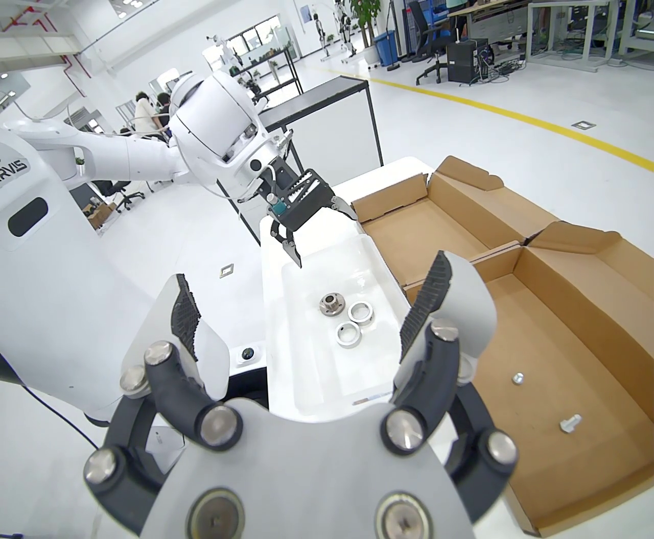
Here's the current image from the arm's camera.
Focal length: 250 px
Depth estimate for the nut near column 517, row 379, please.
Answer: Depth: 12.7 inches.
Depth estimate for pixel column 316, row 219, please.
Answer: Depth: 31.0 inches.
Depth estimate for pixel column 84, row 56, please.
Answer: Depth: 183.6 inches.
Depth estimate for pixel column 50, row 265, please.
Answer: Depth: 12.3 inches.
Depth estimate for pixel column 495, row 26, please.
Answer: Depth: 109.6 inches.
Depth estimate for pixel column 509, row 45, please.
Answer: Depth: 121.5 inches.
